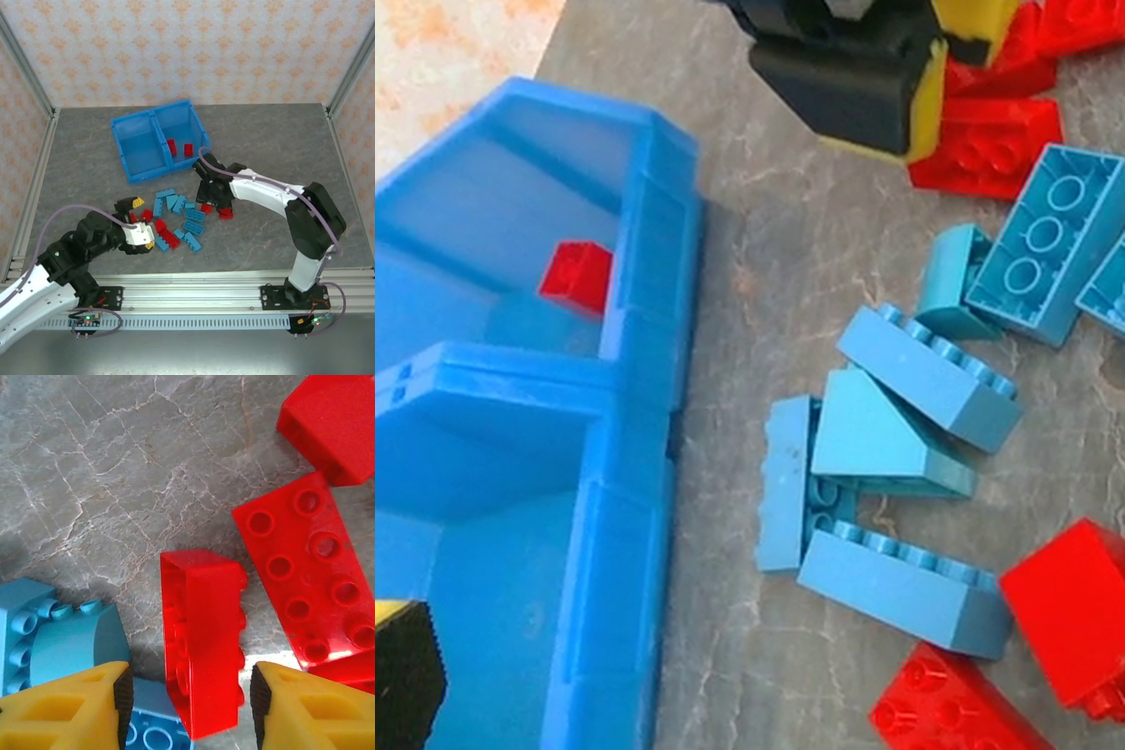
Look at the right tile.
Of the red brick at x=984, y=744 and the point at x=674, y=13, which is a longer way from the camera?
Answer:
the point at x=674, y=13
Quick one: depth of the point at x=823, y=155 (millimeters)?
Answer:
405 mm
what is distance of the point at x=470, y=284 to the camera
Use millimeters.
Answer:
574 mm
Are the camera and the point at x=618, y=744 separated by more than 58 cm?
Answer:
no
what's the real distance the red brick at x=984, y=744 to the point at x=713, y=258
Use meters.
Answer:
0.275 m
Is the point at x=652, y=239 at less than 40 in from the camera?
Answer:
yes
